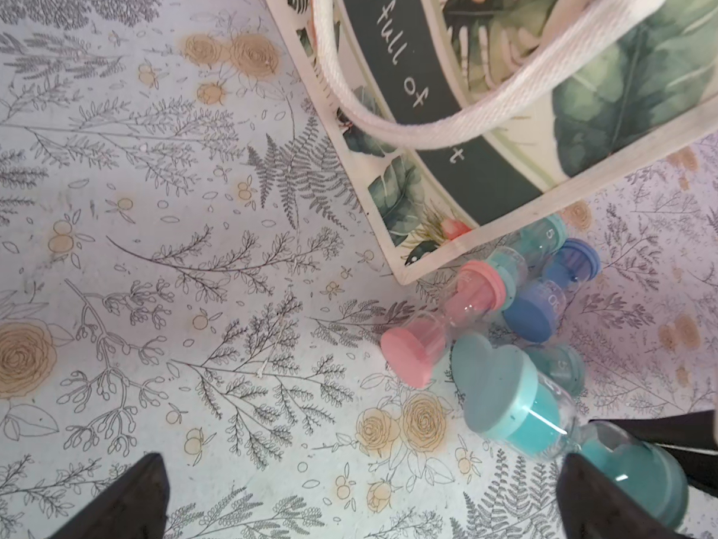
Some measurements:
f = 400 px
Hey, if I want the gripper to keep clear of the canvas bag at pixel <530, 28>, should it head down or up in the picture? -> down
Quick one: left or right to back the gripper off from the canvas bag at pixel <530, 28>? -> left
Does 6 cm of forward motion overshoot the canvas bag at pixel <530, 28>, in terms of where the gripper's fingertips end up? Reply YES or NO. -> NO.
